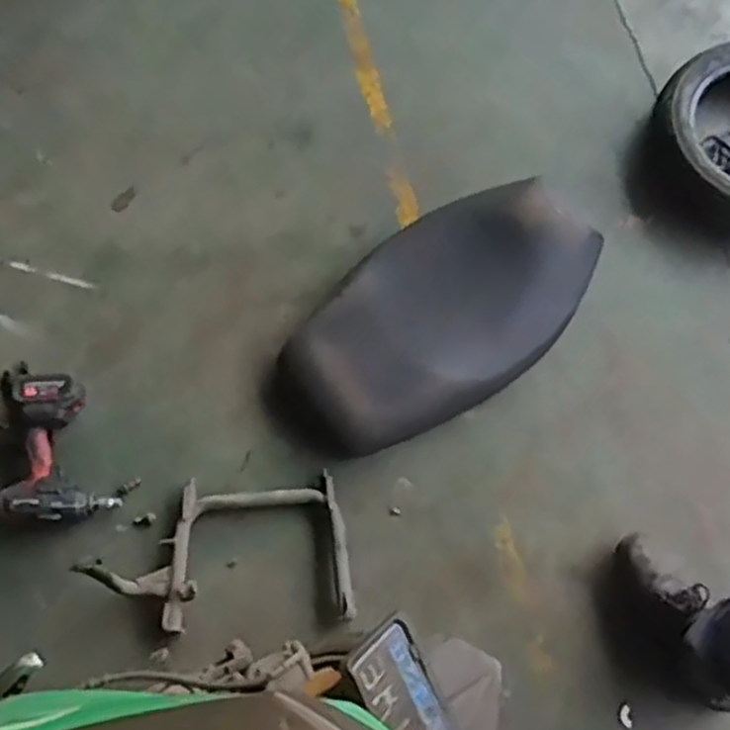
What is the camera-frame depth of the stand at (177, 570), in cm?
126.4
